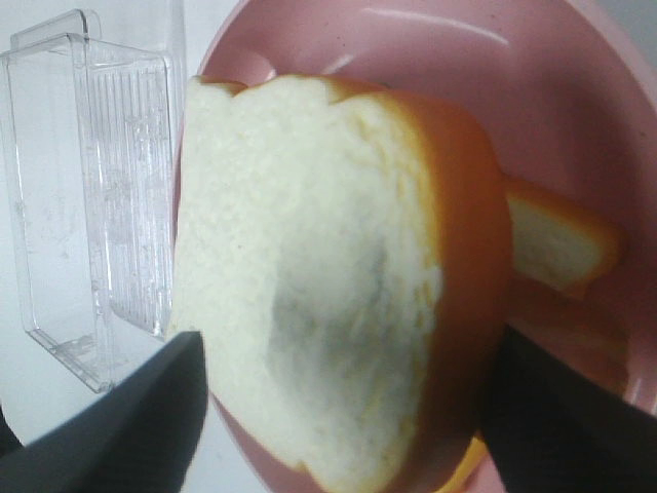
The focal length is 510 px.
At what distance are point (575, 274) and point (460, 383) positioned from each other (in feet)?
0.155

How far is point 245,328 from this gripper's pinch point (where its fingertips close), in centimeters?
2.4

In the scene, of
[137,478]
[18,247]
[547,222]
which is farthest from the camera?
[18,247]

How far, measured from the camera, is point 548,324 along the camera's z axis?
0.120 m

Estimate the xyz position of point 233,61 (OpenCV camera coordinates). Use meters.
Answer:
(-0.036, -0.064, 0.198)

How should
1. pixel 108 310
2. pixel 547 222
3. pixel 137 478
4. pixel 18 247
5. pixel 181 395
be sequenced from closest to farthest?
1. pixel 137 478
2. pixel 181 395
3. pixel 547 222
4. pixel 108 310
5. pixel 18 247

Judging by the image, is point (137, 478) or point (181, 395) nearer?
point (137, 478)

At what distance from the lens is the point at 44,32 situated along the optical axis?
0.924ft

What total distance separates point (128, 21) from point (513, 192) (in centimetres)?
25.6

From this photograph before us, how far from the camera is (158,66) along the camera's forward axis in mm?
282

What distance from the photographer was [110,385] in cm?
27.9

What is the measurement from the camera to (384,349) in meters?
0.097

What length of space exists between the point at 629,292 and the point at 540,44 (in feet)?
0.214

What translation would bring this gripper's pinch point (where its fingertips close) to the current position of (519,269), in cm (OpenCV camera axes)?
(4.8, -2.1, 0.9)

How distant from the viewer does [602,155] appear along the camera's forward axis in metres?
0.127

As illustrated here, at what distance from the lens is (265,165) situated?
12.4 centimetres

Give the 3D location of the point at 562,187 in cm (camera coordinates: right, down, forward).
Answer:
(6.2, -1.1, 13.6)

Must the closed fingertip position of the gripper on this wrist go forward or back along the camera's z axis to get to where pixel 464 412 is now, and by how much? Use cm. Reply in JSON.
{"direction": "back", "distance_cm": 2.0}

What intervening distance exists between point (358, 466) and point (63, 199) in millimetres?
362

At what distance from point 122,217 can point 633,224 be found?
0.300 meters

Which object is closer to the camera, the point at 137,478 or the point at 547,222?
the point at 137,478

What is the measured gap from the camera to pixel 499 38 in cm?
14.0

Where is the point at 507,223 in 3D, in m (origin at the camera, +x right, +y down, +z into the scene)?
(0.035, -0.001, 0.101)

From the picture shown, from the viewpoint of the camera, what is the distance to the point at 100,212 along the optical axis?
0.341 meters

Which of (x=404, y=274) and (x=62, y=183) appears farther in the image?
(x=62, y=183)

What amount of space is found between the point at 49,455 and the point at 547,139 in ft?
0.423

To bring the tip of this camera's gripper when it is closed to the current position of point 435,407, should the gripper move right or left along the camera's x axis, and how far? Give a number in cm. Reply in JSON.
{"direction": "right", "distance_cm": 1.9}
